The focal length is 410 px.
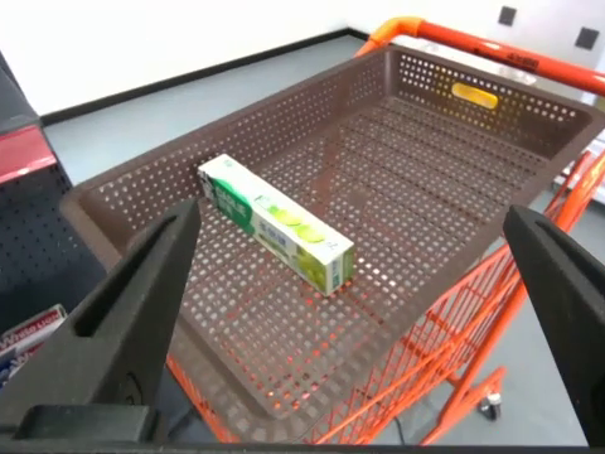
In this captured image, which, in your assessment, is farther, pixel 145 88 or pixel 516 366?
pixel 145 88

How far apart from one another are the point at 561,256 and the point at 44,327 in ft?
2.213

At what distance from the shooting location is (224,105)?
211.4 centimetres

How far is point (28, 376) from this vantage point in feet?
0.232

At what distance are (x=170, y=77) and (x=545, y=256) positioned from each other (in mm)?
2451

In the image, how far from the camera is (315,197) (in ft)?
1.664

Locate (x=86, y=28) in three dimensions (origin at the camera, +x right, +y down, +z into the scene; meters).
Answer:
(-0.976, -0.900, 1.915)

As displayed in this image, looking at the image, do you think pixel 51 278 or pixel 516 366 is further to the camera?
pixel 516 366

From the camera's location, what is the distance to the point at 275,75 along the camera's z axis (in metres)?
2.292

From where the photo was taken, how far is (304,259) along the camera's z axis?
1.317 feet

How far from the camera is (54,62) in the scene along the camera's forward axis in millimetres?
1923

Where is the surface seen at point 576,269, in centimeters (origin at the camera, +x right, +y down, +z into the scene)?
(6.5, 1.0, 9.3)

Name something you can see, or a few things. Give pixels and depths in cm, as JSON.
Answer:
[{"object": "box", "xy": [277, 225], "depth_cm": 41.0}, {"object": "cart basket", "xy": [227, 133], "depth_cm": 51.5}]

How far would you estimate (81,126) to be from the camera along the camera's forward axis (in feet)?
6.742

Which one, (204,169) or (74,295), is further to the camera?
(74,295)

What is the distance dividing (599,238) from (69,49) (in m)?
2.377

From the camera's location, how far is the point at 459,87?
597 millimetres

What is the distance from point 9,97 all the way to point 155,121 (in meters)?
1.711
